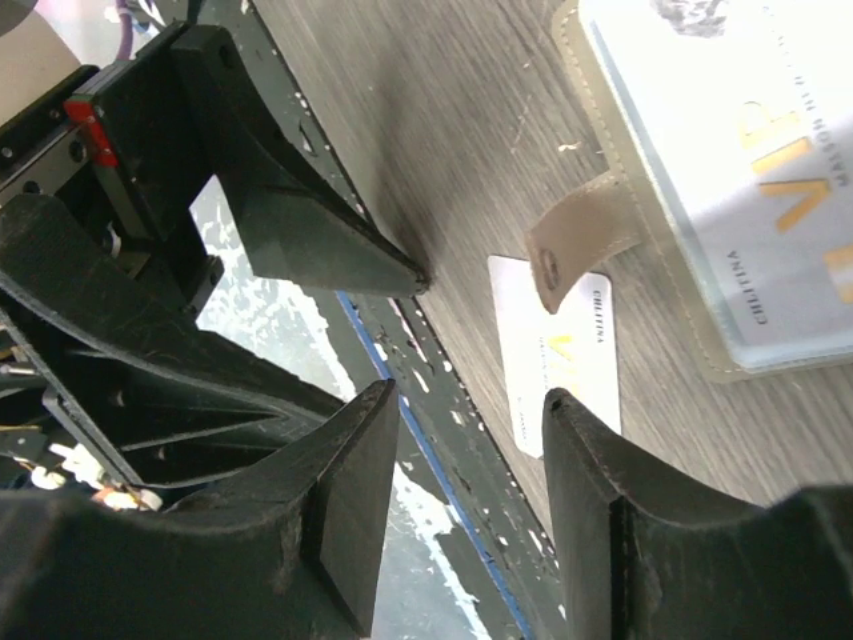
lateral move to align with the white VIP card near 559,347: Right 3.0 cm
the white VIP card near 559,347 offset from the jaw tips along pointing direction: 4.0 cm
